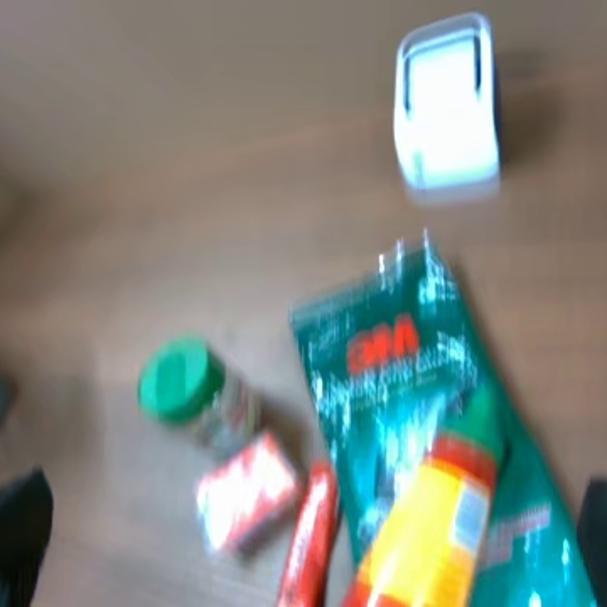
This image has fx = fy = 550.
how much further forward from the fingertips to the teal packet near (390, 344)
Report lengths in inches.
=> 11.7 inches.
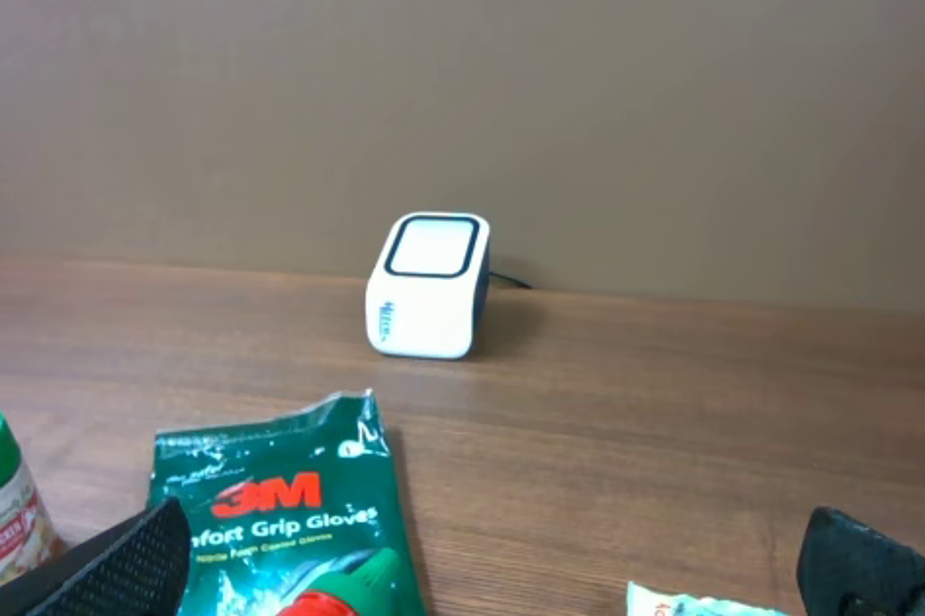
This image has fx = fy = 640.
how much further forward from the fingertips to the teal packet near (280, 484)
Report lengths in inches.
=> 8.4 inches.
